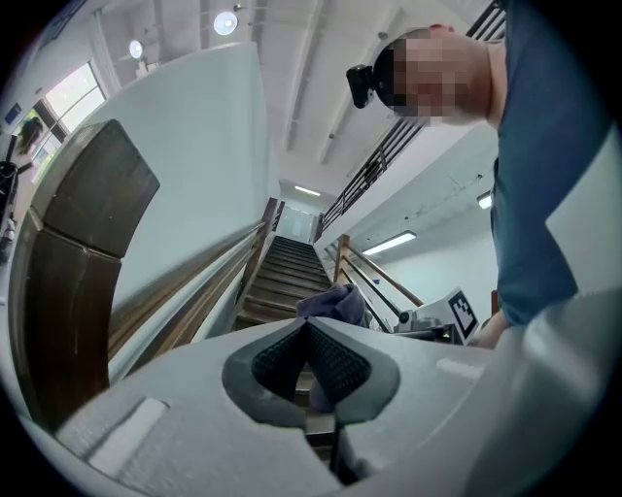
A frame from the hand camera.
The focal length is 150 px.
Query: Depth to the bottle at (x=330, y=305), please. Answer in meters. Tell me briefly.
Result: This photo doesn't show any bottle.
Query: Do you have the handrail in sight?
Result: Yes
